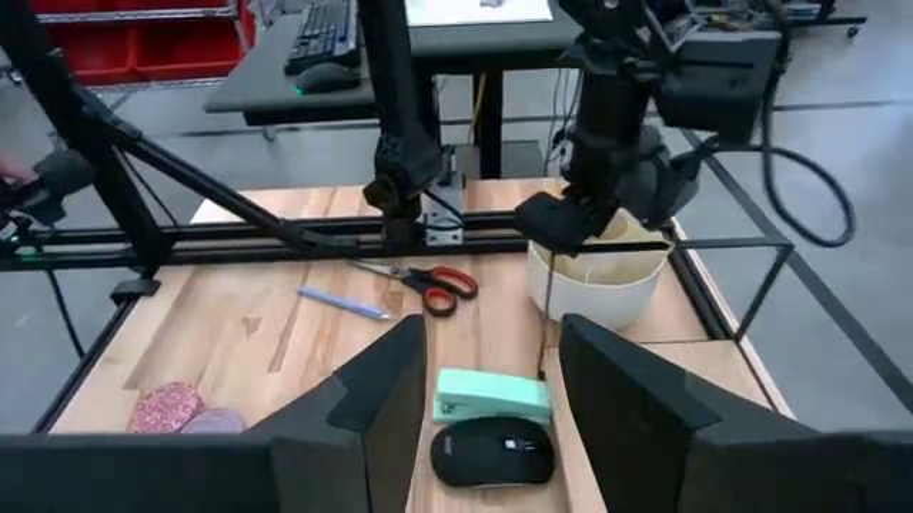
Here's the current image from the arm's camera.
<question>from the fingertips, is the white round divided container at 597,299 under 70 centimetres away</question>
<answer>Yes</answer>
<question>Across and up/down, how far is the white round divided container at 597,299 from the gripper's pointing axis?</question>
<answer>Right by 14.4 centimetres, then down by 16.3 centimetres.</answer>
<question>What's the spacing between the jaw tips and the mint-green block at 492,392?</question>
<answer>Roughly 34.8 centimetres.</answer>
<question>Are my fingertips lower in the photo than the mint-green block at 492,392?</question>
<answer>No.</answer>
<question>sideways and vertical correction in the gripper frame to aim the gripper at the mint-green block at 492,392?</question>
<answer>Right by 2.7 centimetres, then down by 21.8 centimetres.</answer>
